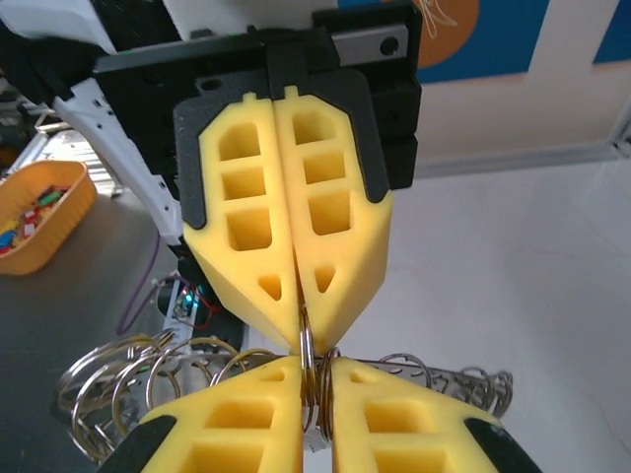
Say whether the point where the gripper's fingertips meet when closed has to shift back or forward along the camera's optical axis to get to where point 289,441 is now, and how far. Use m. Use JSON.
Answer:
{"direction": "back", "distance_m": 0.035}

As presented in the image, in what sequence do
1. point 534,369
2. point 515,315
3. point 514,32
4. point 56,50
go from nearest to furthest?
1. point 56,50
2. point 534,369
3. point 515,315
4. point 514,32

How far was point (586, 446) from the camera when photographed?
0.408 metres

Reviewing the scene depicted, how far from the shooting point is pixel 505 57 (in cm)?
65.2

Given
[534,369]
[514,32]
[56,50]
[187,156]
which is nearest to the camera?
[187,156]

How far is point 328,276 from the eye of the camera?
88 millimetres

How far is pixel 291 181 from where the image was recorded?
0.305 feet

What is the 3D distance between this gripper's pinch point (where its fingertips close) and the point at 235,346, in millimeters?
457

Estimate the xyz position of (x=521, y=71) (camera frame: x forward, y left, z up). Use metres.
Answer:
(0.672, -0.363, 0.289)

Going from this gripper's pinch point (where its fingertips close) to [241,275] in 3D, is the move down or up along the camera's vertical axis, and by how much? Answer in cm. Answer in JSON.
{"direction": "up", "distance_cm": 2.5}

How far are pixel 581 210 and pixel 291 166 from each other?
0.688 m

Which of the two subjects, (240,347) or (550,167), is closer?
(240,347)

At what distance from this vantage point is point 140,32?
8.51 inches

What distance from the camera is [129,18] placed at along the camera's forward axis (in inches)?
8.47

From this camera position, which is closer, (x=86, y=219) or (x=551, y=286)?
(x=551, y=286)

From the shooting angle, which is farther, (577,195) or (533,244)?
(577,195)

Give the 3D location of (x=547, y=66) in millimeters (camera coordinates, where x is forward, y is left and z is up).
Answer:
(666, -407, 295)

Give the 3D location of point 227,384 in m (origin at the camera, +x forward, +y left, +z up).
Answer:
(0.075, 0.017, -0.029)

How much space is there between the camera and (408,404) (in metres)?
0.071

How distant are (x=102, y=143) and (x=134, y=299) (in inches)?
10.93

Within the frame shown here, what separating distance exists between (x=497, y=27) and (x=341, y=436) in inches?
28.40

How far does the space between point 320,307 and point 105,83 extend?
9.0 centimetres

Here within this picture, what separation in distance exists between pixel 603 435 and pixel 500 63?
1.860 ft

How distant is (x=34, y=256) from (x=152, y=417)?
0.714m

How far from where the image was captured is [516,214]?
0.631m

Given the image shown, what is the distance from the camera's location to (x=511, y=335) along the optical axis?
49.6cm

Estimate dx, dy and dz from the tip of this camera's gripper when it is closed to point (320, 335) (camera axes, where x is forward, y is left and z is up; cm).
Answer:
(-1.1, 0.0, 1.2)
